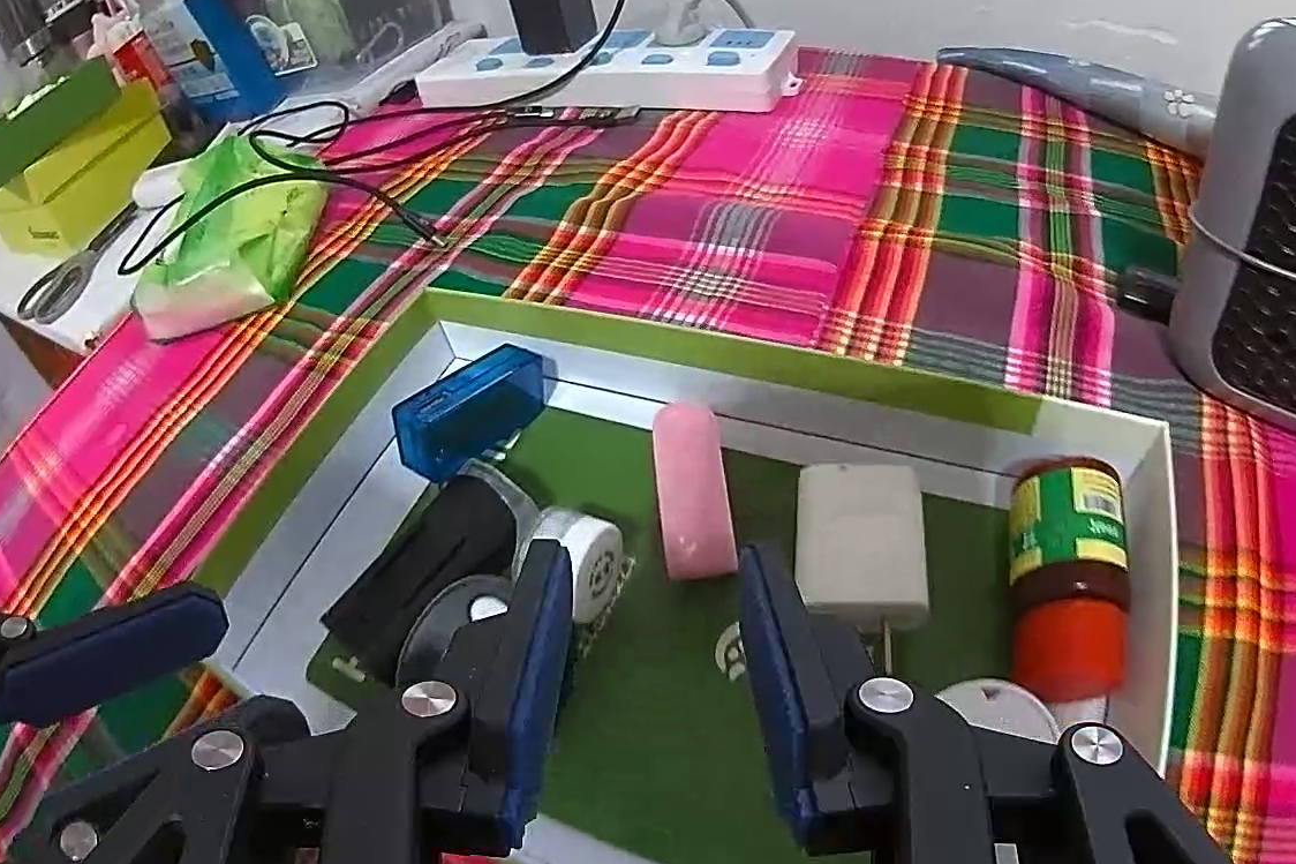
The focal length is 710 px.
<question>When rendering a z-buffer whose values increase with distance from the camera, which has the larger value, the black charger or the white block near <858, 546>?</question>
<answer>the black charger</answer>
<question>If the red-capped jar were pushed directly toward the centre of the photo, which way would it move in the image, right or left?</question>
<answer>left</answer>
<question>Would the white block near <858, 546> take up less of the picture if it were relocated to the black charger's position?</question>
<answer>yes</answer>
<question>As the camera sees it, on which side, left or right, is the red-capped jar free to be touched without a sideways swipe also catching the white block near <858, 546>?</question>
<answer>right</answer>
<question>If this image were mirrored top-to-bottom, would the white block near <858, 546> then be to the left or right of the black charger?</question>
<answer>right</answer>
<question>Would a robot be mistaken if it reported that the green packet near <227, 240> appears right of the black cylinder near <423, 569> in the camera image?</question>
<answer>yes</answer>
